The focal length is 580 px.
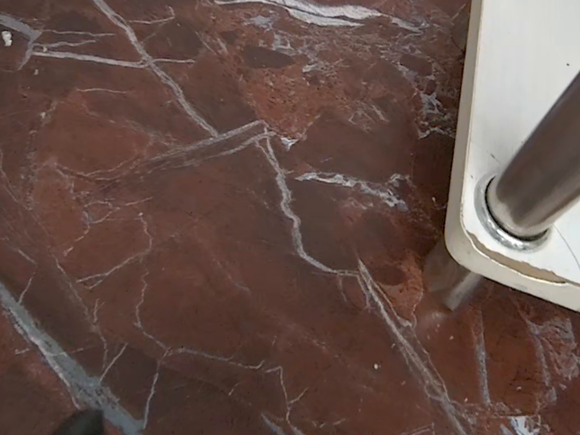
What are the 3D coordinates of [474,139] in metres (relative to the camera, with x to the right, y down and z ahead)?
(0.074, -0.029, 0.221)

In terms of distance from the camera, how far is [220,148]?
0.899ft

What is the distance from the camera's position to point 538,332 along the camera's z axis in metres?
0.265

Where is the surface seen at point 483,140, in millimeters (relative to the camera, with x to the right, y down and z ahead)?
(78, -29, 221)

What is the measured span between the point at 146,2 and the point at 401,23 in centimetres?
14.8

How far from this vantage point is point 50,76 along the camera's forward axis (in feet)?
0.896

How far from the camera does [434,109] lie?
31.2 cm

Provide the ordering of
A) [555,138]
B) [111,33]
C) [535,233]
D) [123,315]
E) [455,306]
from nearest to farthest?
[555,138], [535,233], [123,315], [455,306], [111,33]

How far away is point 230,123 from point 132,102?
0.046 metres

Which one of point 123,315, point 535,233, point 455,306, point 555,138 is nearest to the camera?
point 555,138

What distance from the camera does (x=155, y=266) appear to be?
24.5cm

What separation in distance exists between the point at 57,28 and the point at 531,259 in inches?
9.34

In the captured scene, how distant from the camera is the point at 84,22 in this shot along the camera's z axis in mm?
291

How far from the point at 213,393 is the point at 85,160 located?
10.6 cm

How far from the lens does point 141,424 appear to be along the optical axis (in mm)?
220

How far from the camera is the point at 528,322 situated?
265 mm

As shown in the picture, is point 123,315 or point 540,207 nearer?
point 540,207

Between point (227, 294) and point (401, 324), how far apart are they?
75 mm

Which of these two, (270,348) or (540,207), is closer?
(540,207)

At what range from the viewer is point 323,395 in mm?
235

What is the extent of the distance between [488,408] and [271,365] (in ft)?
0.300

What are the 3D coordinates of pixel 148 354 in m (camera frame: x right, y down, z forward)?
(-0.050, 0.045, 0.230)

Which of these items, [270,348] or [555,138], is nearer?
[555,138]
